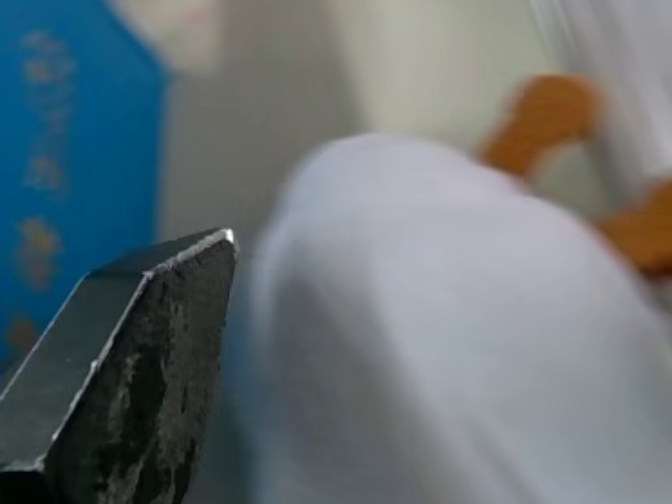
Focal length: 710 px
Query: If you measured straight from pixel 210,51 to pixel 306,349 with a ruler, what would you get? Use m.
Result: Approximately 0.128 m
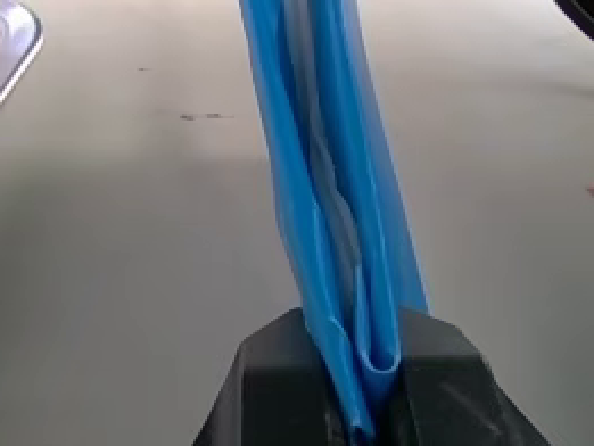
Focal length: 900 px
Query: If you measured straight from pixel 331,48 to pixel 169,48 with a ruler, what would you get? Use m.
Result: Approximately 0.230 m
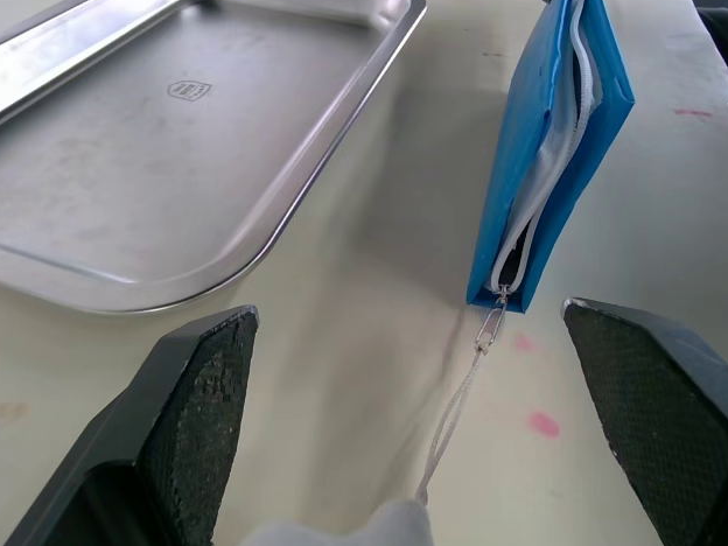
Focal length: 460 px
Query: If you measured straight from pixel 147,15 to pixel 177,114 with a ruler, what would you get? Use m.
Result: Approximately 0.120 m
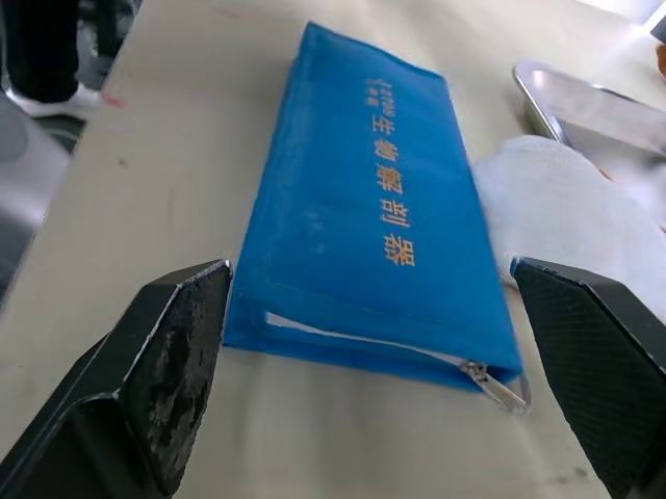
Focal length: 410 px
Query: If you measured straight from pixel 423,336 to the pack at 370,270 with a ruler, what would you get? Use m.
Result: Approximately 0.023 m
